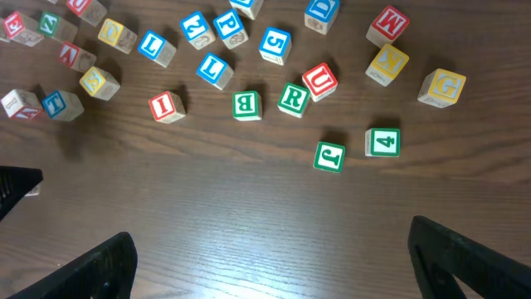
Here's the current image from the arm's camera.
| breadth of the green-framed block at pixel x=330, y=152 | 3.1 centimeters |
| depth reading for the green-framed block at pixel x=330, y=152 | 29.9 centimeters |
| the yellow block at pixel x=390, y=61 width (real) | 3.0 centimeters |
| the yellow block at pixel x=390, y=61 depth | 29.1 centimeters |
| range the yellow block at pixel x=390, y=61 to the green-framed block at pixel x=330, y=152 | 11.7 centimeters |
